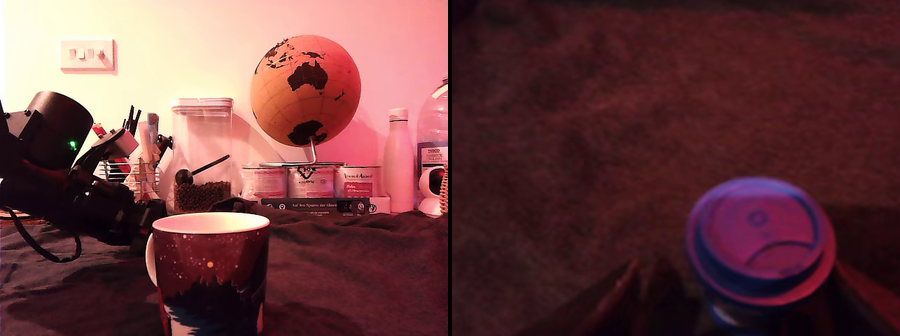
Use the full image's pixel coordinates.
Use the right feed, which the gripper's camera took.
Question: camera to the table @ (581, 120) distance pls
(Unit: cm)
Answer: Its depth is about 19.8 centimeters.

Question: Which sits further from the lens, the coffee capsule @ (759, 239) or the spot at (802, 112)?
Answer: I think the spot at (802, 112).

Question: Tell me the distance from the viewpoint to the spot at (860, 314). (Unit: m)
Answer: That's 0.097 meters.

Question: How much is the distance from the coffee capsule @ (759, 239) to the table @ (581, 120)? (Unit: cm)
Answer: About 11.1 centimeters, straight-line.

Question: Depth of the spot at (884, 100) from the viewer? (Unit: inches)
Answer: Maybe 7.9 inches.

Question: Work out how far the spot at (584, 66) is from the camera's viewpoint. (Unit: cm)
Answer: I'd estimate 22.2 centimeters.

